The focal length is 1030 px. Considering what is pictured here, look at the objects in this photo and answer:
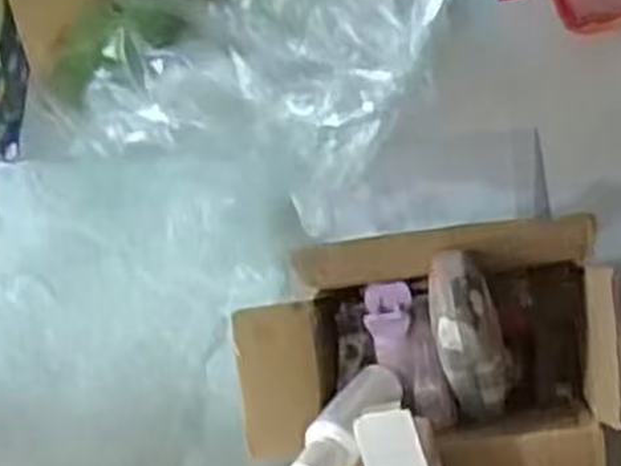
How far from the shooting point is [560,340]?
0.707m

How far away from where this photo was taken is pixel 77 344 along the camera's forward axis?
0.794 meters

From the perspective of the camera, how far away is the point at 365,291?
0.655 metres

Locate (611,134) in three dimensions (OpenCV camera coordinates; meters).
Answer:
(0.212, -0.069, 0.708)

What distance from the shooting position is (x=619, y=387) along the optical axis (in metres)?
0.564

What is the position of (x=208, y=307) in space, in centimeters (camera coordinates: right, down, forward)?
(-7.2, 5.6, 77.3)

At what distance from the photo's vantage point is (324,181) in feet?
1.931

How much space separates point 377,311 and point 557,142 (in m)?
0.192

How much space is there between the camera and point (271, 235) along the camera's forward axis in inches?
30.35

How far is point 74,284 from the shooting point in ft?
2.611

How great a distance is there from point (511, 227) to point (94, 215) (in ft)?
1.098

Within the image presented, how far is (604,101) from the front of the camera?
70.8 cm

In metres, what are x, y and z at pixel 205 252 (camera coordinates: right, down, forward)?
(-0.075, 0.016, 0.779)

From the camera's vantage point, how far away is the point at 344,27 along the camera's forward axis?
51.7cm

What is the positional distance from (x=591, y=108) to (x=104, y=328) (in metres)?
0.391
